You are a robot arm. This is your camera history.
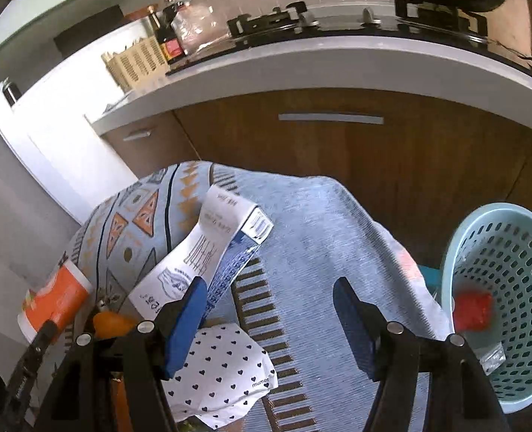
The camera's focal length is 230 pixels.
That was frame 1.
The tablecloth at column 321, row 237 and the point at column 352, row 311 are ten centimetres apart.
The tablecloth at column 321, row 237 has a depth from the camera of eighteen centimetres.
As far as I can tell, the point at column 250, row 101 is thirty centimetres from the camera.
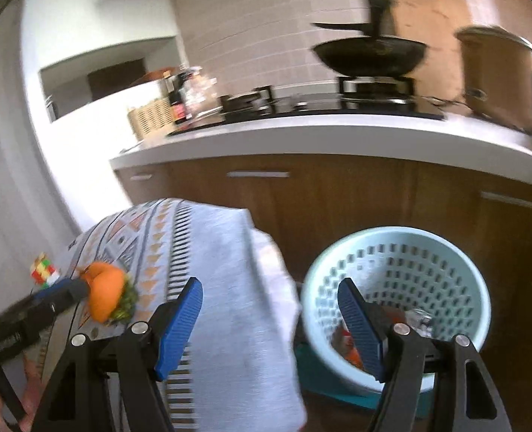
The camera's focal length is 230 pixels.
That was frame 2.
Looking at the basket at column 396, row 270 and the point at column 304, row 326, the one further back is the basket at column 396, row 270.
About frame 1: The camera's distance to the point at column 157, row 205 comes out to twenty-seven centimetres.
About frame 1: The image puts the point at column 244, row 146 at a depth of forty centimetres.
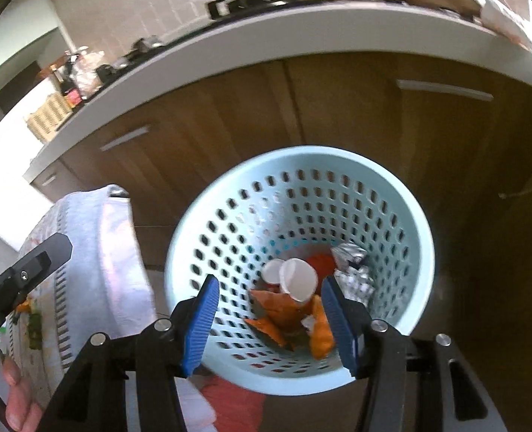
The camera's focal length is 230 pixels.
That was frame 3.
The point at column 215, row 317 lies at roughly twenty-five centimetres from the camera.
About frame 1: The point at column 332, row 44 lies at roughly twenty centimetres from the camera.
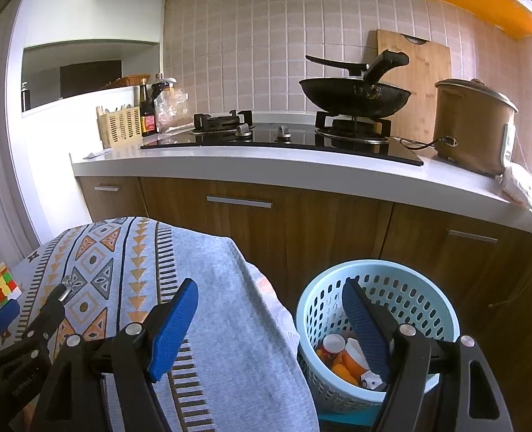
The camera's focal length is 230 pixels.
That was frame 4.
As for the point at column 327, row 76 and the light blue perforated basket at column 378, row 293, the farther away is the point at column 327, row 76.
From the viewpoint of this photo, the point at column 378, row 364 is six centimetres away.
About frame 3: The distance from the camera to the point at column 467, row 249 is forty-two centimetres.
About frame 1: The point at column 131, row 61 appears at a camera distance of fifty-one centimetres.
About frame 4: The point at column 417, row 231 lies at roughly thirty-seven centimetres from the camera.
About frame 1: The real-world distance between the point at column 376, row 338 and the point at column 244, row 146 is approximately thirty-eight centimetres.
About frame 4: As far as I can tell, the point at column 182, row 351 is twenty centimetres from the camera.
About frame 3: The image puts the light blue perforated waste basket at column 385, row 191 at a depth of twenty-two centimetres.
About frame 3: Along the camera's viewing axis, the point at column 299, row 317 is twenty-nine centimetres out.
